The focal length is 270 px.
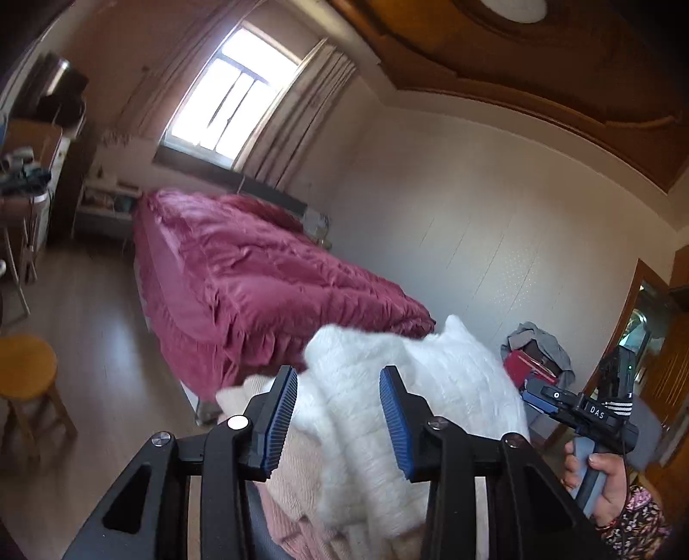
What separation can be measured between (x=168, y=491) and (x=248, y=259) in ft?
2.85

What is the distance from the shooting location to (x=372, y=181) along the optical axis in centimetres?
318.0

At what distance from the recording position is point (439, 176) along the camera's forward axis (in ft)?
8.74

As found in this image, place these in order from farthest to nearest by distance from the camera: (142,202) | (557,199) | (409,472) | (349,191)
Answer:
1. (349,191)
2. (557,199)
3. (142,202)
4. (409,472)

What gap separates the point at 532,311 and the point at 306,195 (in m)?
2.85

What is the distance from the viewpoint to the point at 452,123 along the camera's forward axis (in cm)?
253.7

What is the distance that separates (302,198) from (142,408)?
2949 millimetres

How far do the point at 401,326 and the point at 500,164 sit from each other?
2.37m

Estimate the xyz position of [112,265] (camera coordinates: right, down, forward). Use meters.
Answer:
(-1.384, -0.229, 1.170)

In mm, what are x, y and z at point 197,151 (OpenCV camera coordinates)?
(-1315, -1402, 1909)

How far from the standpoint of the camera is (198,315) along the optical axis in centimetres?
61.8

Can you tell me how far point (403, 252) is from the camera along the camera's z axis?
9.432ft

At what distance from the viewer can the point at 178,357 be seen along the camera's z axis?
690mm

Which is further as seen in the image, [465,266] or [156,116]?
[465,266]

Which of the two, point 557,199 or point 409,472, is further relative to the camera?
point 557,199

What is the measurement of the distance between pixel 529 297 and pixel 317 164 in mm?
2799

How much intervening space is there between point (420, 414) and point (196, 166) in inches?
96.29

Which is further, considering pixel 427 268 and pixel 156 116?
pixel 427 268

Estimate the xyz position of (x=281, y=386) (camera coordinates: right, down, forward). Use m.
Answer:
(-0.022, 0.033, 0.099)

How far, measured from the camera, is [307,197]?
312.3 centimetres

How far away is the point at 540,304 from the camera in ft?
6.44

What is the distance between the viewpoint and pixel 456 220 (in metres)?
2.54

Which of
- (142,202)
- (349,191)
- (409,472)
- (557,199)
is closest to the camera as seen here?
(409,472)
